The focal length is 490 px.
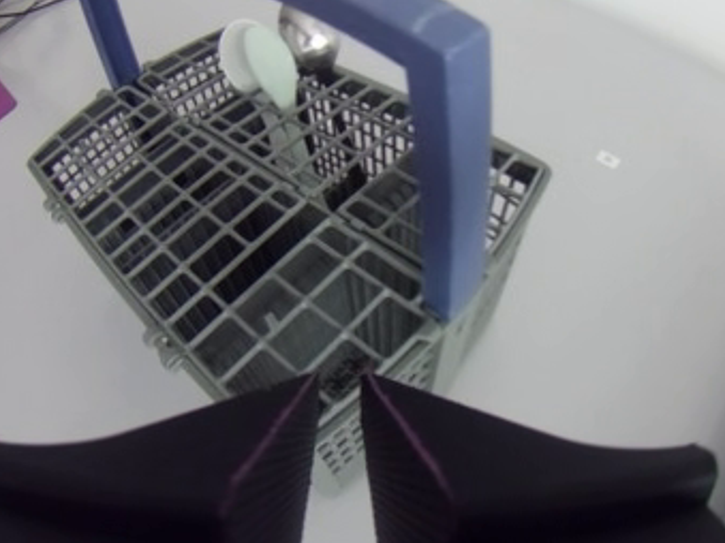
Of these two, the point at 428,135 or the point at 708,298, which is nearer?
the point at 428,135

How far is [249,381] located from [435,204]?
0.08 m

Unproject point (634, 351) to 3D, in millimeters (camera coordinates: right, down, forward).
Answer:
(165, 50, 260)

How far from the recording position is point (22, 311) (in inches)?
11.87

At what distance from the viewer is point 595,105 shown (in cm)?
38.7

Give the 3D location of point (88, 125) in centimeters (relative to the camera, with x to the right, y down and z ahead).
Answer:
(-13.9, -7.4, 21.2)

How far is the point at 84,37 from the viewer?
1.822ft

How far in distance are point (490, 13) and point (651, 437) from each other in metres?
0.47

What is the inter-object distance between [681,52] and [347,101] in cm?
49.0

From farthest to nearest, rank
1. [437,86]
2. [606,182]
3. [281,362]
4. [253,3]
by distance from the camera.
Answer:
[253,3] → [606,182] → [281,362] → [437,86]

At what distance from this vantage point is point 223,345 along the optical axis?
0.476 ft

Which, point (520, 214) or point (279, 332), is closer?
point (279, 332)

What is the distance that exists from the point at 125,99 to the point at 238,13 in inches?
15.02

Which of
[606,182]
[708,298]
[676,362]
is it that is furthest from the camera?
[606,182]

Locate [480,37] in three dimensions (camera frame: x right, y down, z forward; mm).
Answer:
(23, -45, 84)

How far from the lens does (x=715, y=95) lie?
40.0 centimetres

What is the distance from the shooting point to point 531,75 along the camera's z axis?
416mm

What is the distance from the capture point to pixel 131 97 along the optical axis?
22.6 centimetres

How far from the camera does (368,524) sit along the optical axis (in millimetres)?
220

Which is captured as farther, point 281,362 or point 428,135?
point 281,362

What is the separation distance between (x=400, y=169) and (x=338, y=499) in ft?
0.54

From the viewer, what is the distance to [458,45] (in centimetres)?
8.1

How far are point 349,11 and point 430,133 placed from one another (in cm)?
3.0
